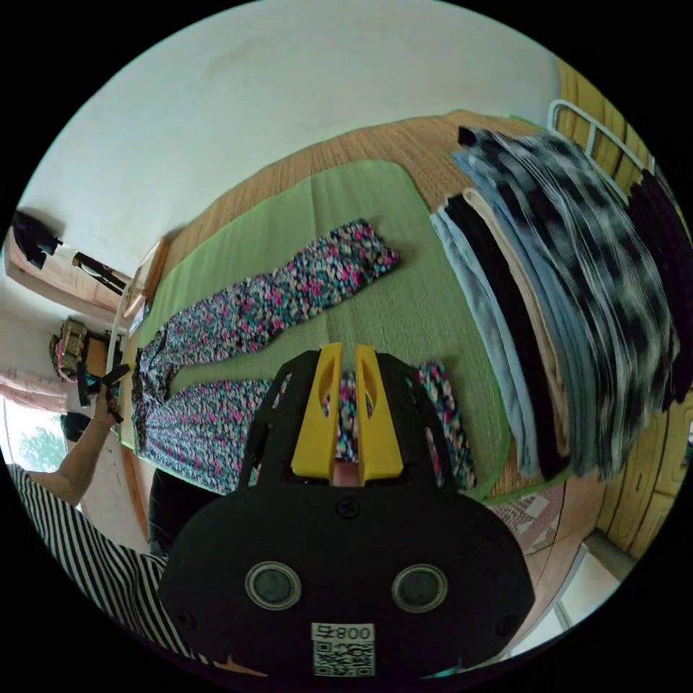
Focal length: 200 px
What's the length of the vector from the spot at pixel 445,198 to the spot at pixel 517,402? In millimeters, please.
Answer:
315
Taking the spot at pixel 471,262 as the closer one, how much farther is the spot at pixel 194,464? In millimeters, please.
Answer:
103
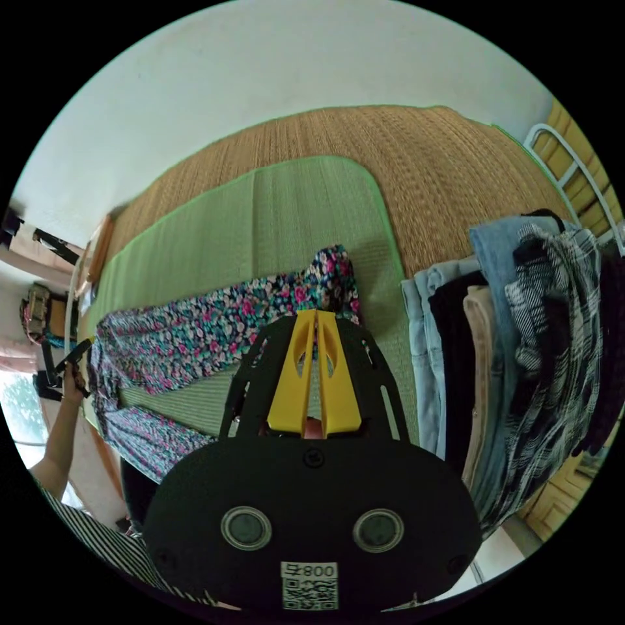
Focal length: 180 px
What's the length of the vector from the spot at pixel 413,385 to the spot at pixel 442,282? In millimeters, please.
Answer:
112
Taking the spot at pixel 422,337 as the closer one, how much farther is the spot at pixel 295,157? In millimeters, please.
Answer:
80
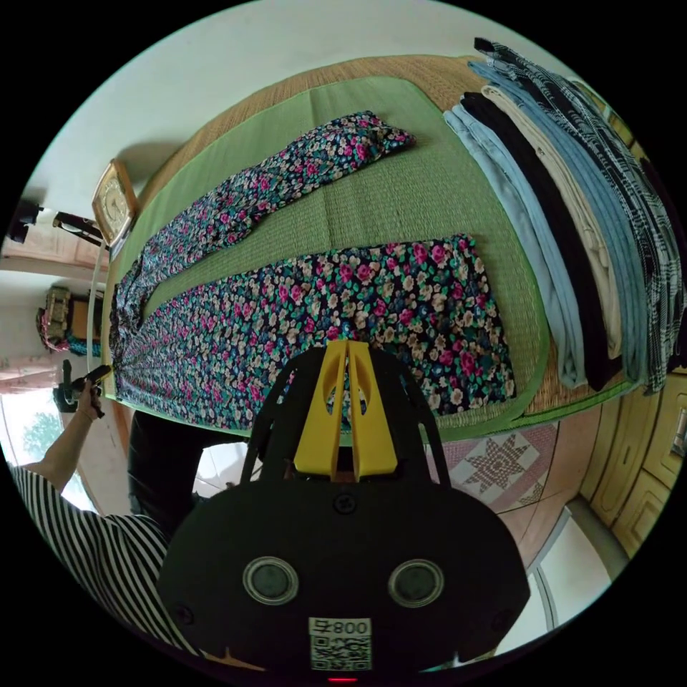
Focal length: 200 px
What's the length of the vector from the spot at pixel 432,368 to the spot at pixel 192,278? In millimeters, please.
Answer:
342
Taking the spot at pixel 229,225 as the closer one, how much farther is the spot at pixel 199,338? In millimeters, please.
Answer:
31
